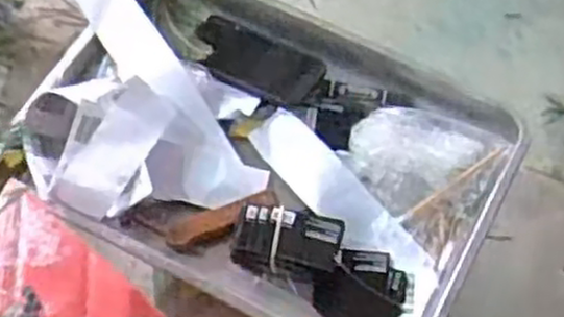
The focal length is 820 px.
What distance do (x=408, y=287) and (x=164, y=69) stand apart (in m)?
0.360

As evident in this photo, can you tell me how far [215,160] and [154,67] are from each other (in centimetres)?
12.7

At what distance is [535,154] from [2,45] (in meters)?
0.798

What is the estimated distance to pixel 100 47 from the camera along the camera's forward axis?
946mm

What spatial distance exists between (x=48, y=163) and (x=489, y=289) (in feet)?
1.920

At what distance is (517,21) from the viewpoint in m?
1.284

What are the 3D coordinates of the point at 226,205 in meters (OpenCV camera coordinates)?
(-0.060, 0.051, 0.878)

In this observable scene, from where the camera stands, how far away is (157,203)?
0.884 metres

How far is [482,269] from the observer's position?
1.087 metres

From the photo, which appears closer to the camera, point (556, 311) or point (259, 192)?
point (259, 192)

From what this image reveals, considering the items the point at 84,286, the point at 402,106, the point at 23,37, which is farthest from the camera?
the point at 23,37

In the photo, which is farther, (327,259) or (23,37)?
(23,37)

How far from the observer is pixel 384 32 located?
1269mm

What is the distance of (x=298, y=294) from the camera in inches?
33.23

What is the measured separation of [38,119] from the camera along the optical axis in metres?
0.887

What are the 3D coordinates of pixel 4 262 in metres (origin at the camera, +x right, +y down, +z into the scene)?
(-0.198, 0.074, 0.579)

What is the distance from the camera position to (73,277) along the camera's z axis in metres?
0.573

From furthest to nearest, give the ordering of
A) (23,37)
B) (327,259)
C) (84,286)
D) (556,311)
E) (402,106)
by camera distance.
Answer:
(23,37) → (556,311) → (402,106) → (327,259) → (84,286)

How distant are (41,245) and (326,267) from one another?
1.143ft

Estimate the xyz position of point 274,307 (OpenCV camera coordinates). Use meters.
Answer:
(-0.008, 0.154, 0.840)

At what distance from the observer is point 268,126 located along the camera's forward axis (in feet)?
3.015

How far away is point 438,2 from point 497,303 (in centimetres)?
50.7
